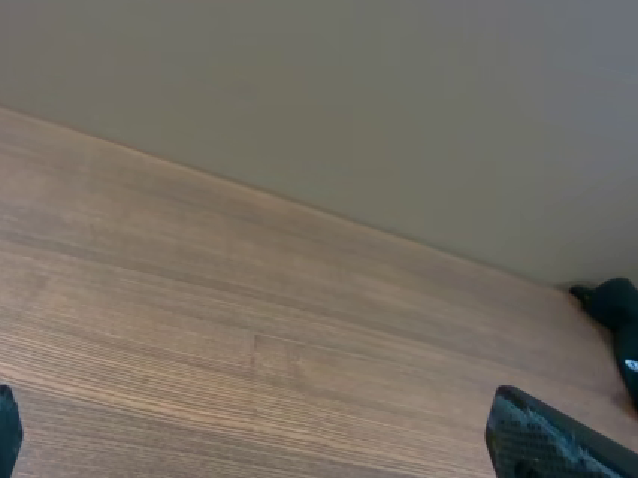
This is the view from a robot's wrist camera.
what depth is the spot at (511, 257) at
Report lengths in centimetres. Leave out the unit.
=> 74.8
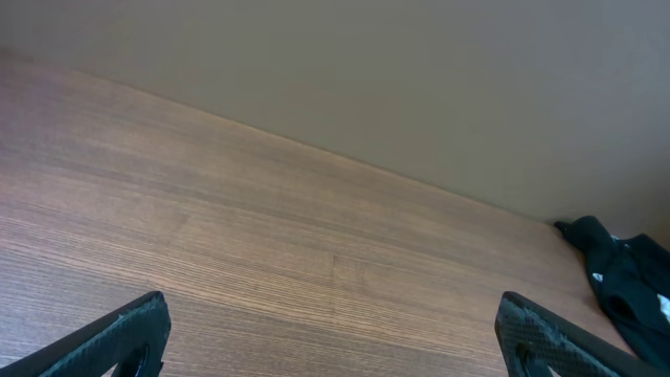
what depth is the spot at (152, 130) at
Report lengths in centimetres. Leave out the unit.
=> 47.2
